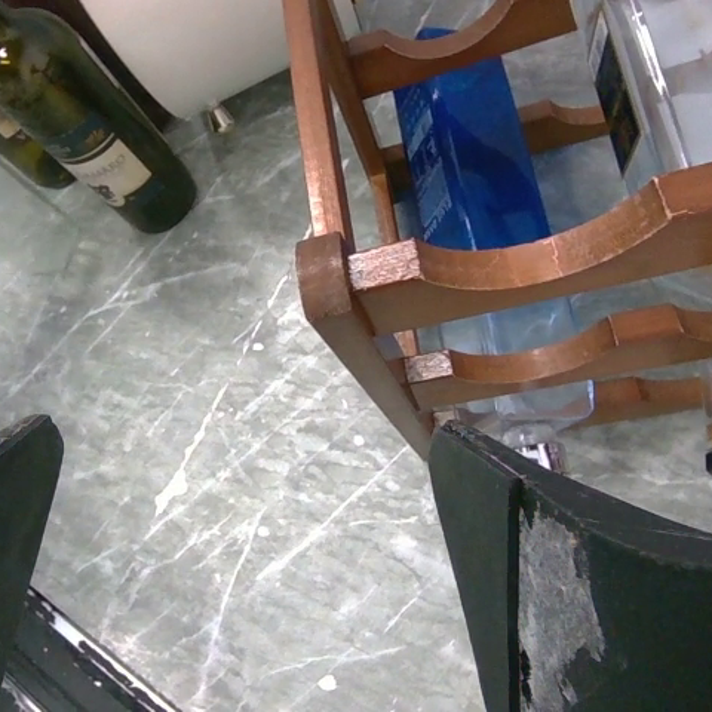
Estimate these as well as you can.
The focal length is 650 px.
**Question:** If this image were displayed normally, would the dark-capped bottle at (49,85) show up on the right or left half?
**Answer:** left

**Question:** If the arm was aimed at the blue bottle at (476,193) but stopped at the dark-capped bottle at (49,85), on which side of its target did it miss, left or right?
**Answer:** left

**Question:** Does a leftward nudge carry the blue bottle at (476,193) toward the centre or away from the centre of the image?
**Answer:** toward the centre

